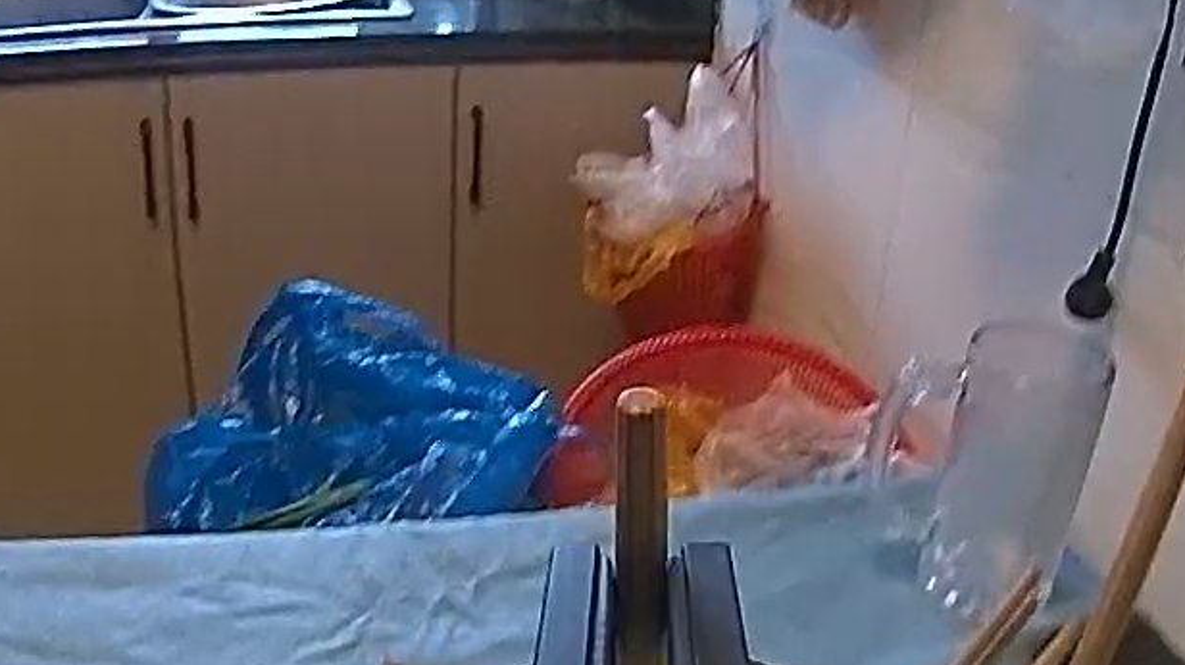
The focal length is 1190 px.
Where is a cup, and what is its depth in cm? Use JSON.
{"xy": [1032, 385], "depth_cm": 57.3}
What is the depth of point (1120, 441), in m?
0.826
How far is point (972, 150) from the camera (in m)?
1.001
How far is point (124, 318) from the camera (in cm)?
146.7
